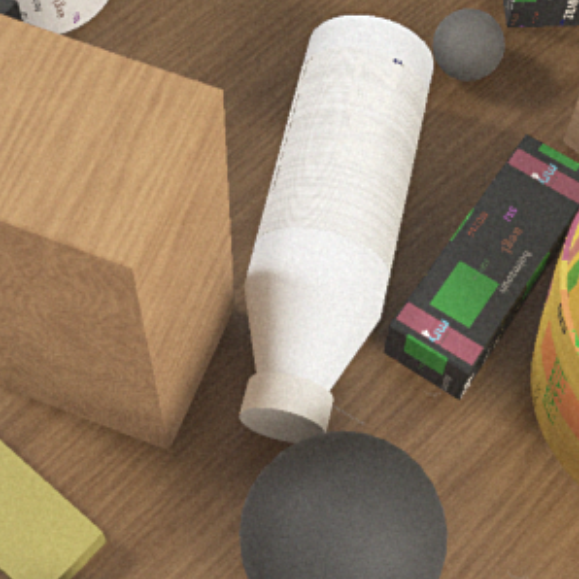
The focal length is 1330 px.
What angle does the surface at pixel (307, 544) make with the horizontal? 30 deg.
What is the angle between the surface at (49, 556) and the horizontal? 0 deg.
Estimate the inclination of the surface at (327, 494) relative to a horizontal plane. 12 deg.
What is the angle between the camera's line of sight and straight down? 26 deg.
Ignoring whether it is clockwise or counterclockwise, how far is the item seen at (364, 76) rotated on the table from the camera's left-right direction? 77 deg.
